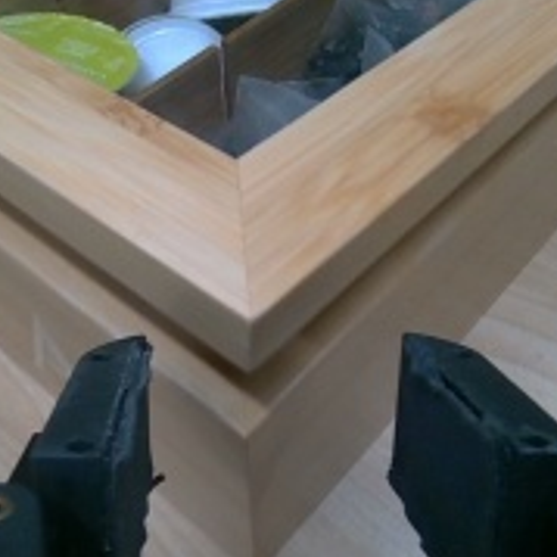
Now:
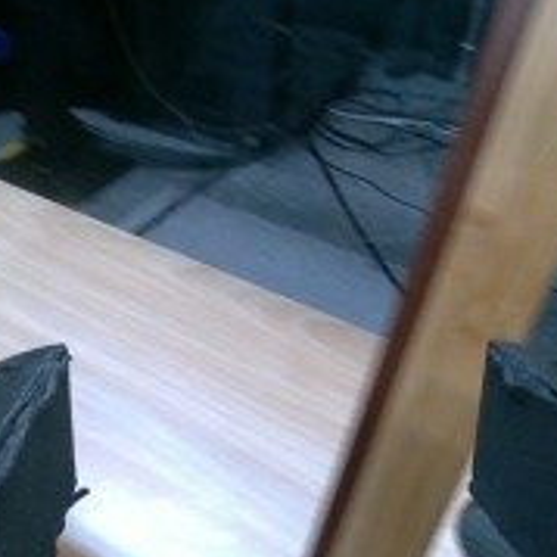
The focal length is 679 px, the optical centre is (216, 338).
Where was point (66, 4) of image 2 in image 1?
out of view
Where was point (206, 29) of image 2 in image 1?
out of view
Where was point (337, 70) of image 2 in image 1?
out of view
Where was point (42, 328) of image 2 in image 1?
out of view
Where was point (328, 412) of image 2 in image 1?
out of view
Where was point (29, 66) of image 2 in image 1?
out of view
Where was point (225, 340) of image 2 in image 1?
out of view
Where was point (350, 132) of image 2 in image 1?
out of view
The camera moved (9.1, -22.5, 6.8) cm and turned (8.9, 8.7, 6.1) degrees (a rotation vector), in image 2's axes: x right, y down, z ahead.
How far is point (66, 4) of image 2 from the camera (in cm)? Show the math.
Same point in image 1: out of view, so can't triangulate
Depth ≈ 134.5 cm
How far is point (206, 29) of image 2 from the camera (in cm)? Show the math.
Same point in image 1: out of view, so can't triangulate
Depth ≈ 144.4 cm
